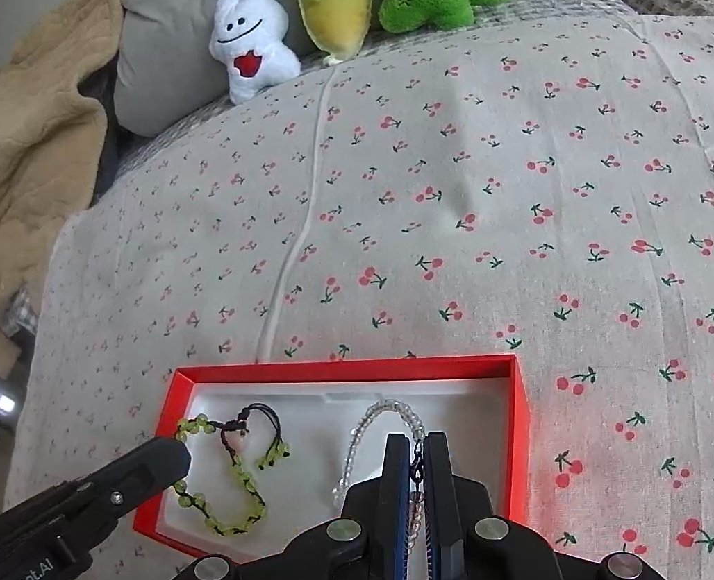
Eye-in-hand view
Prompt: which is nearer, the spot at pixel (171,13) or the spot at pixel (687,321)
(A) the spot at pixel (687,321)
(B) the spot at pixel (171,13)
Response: A

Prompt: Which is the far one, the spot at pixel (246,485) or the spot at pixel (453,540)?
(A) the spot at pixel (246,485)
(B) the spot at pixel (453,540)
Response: A

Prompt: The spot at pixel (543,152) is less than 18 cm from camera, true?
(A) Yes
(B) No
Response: B

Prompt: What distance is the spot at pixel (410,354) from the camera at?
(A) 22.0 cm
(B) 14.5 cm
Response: A

